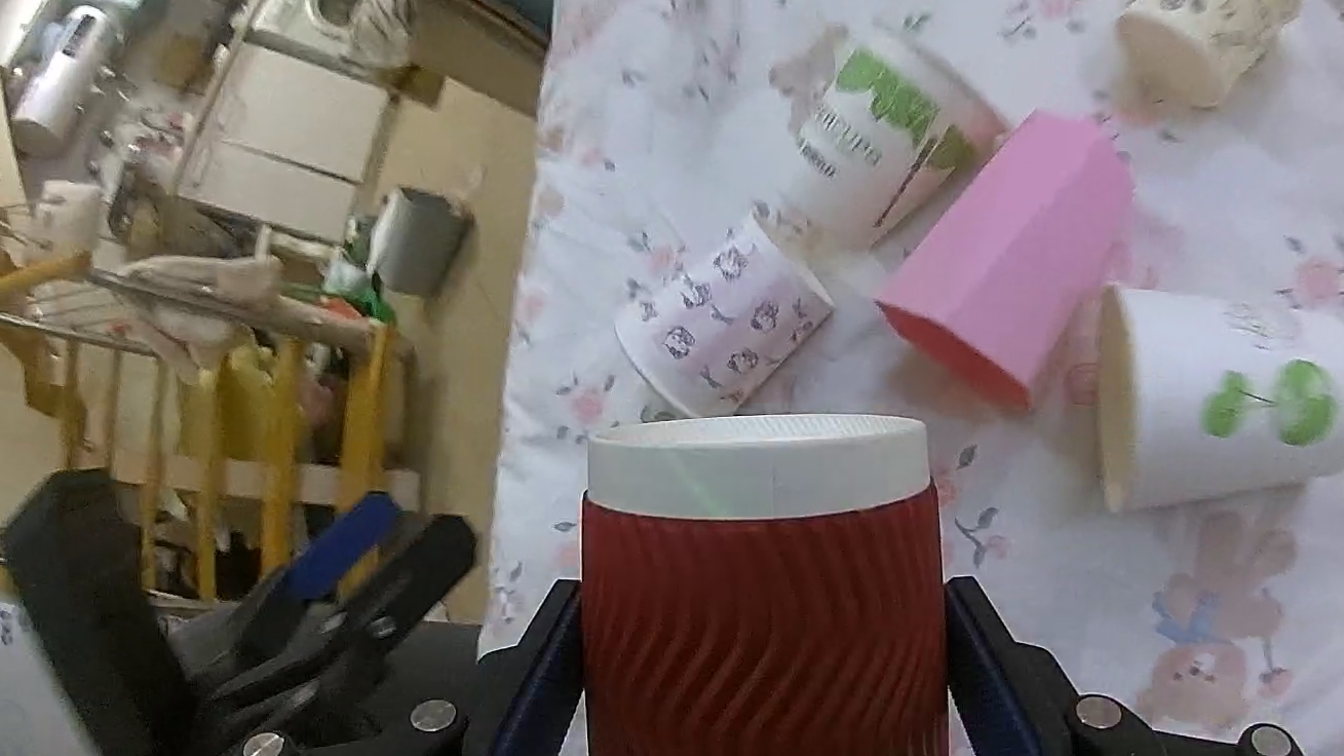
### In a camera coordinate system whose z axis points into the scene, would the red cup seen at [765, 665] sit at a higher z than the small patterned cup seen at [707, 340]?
no

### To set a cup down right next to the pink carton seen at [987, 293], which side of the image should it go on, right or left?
right

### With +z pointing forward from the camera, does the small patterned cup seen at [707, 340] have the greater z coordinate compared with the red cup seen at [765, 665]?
yes

